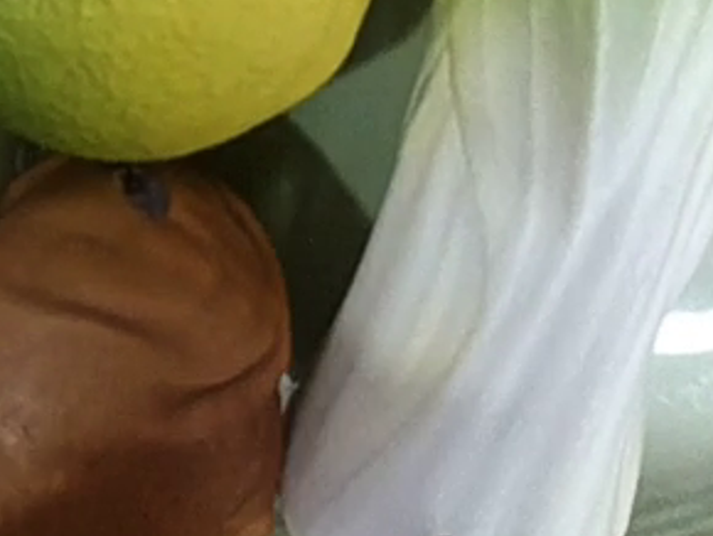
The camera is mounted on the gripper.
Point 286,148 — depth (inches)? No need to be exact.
I'd say 5 inches.
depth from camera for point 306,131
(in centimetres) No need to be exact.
Roughly 14 centimetres from the viewpoint.
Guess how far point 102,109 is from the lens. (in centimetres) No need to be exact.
Looks like 8 centimetres.
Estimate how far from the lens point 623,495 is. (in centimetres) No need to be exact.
It's 12 centimetres away.
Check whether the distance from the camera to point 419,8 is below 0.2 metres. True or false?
true
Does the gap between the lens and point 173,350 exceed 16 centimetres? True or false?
false
